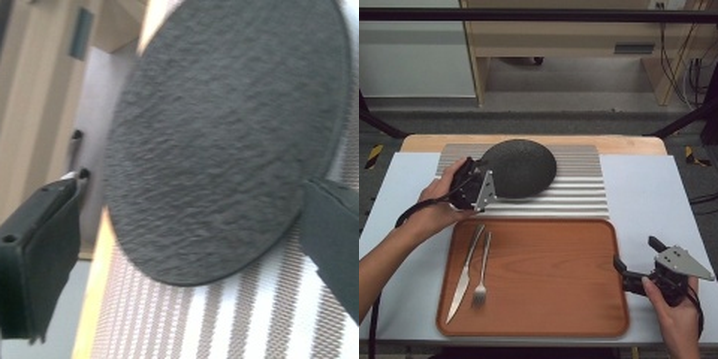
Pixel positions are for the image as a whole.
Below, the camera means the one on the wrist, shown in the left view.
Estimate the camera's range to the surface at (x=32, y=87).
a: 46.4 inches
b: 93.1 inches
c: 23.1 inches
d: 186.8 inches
a: 46.4 inches
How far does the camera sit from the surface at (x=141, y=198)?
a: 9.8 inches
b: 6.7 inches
a: 9.8 inches
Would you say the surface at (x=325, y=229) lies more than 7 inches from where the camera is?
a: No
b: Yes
a: No
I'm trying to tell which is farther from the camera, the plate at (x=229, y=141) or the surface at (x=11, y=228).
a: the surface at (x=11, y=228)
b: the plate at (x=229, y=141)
b: the plate at (x=229, y=141)
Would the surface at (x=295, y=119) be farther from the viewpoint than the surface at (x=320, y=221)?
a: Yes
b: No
a: Yes
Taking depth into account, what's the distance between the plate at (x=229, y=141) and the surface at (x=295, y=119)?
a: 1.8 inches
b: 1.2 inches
a: 1.8 inches
